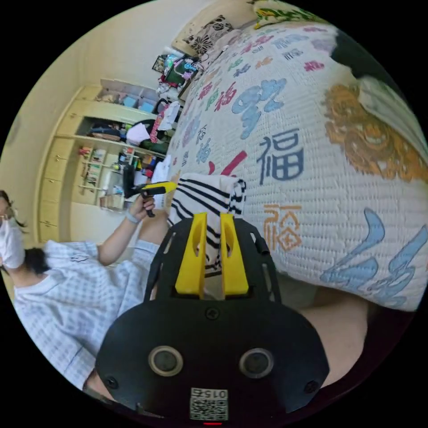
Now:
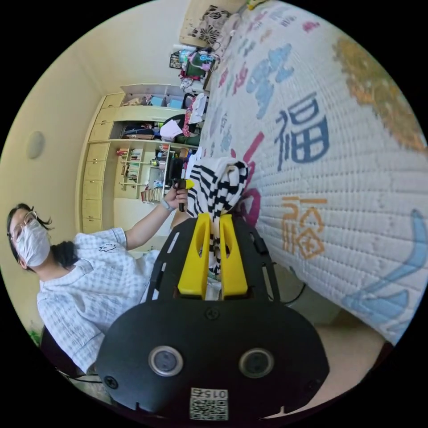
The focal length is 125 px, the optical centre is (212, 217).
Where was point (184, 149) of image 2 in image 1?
[148, 155]
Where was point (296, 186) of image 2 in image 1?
[276, 197]
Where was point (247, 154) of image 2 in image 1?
[227, 168]
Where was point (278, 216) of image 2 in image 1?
[261, 220]
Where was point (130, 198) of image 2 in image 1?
[88, 203]
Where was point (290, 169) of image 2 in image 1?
[271, 184]
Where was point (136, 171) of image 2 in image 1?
[96, 174]
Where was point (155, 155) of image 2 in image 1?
[118, 159]
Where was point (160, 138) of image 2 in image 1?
[125, 141]
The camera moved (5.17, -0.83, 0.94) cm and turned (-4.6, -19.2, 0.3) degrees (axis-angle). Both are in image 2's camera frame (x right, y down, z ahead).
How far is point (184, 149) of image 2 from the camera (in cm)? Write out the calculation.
Match in image 1: (148, 155)
Lens distortion: too large to triangulate
Estimated depth ≈ 254.1 cm
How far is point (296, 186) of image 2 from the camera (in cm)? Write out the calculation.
Match in image 1: (276, 197)
Lens distortion: too large to triangulate
Estimated depth ≈ 11.6 cm
